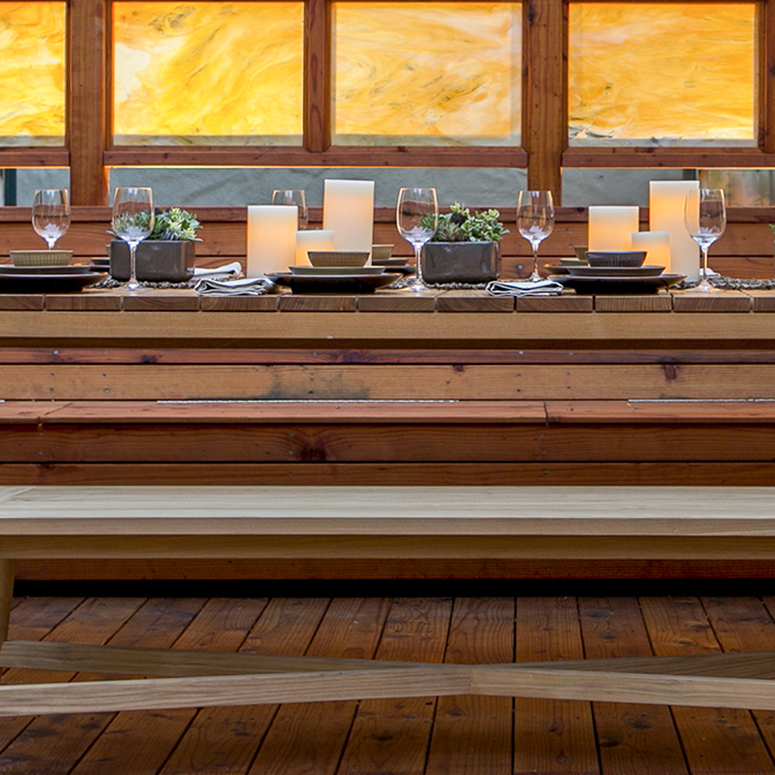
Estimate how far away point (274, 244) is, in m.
3.28
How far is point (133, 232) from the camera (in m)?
3.09
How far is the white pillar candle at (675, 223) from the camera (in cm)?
345.1
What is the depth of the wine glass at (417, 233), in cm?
299.8
